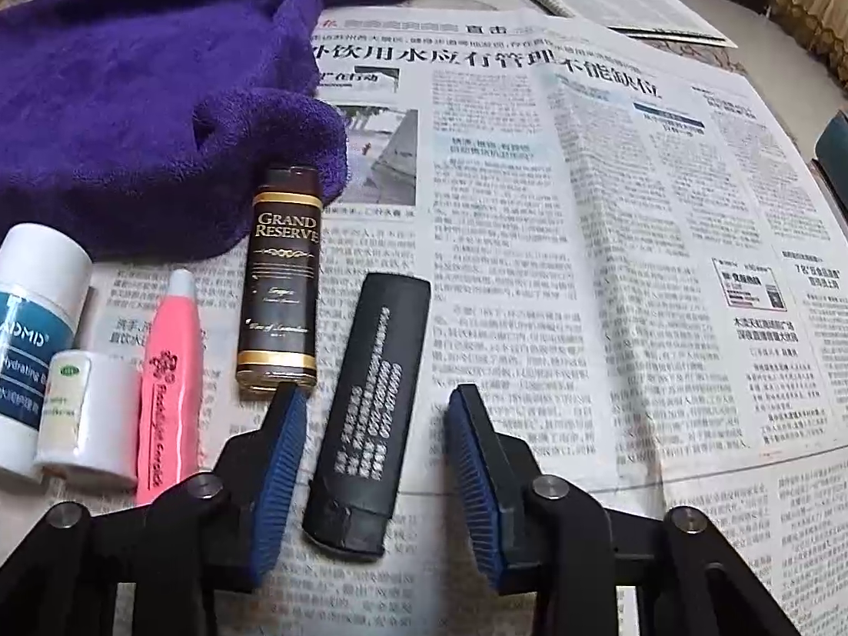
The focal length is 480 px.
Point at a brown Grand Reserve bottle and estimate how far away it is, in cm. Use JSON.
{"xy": [284, 283], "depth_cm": 13.6}
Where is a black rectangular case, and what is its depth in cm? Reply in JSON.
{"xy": [372, 414], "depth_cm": 11.6}
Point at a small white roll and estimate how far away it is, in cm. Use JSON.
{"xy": [87, 421], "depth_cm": 9.7}
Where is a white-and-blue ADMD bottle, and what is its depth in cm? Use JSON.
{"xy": [13, 353], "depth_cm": 10.1}
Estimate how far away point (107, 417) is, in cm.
10.1
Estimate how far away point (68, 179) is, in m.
0.13
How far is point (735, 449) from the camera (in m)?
0.11
